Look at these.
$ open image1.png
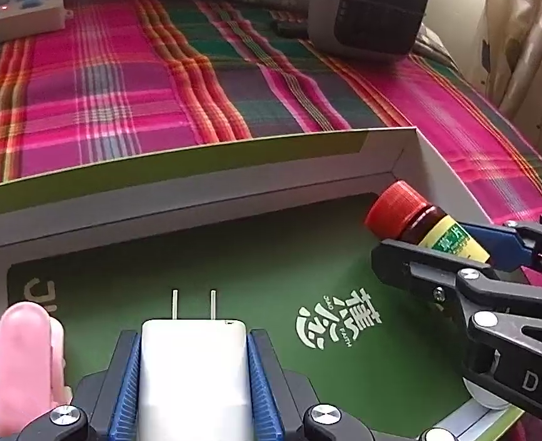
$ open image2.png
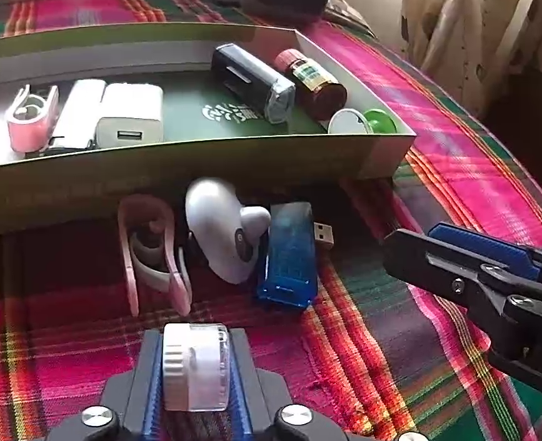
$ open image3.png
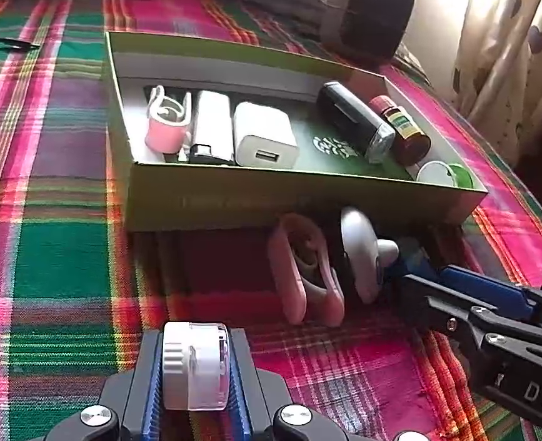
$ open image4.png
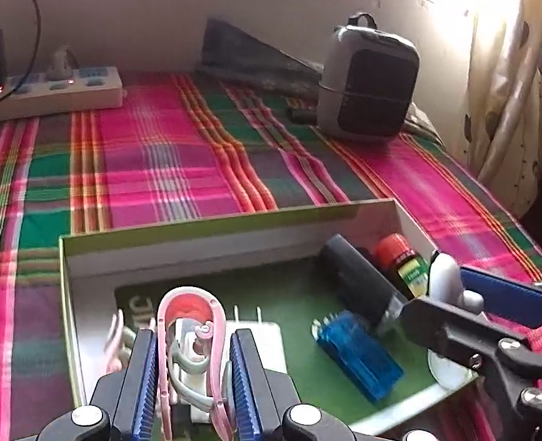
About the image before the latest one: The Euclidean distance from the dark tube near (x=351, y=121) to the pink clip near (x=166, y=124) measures 13.9 cm.
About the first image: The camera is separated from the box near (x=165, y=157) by 14.4 cm.
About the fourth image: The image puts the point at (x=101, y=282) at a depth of 20.8 cm.
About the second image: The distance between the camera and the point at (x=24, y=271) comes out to 12.3 cm.
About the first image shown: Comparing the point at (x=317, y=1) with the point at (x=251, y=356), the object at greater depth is the point at (x=317, y=1).
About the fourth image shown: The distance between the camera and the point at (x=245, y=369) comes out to 9.5 cm.
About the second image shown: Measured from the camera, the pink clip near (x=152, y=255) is 13.2 cm away.
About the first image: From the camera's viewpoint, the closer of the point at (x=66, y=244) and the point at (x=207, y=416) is the point at (x=207, y=416).
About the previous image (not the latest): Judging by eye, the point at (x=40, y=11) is 29.8 cm from the camera.
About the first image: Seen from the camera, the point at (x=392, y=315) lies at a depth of 16.2 cm.
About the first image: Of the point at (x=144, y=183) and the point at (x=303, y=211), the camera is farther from the point at (x=303, y=211).
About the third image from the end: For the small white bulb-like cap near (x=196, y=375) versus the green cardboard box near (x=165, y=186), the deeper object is the green cardboard box.
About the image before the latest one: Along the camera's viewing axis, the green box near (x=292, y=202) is 16.9 cm out.
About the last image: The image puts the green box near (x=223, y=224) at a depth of 23.1 cm.
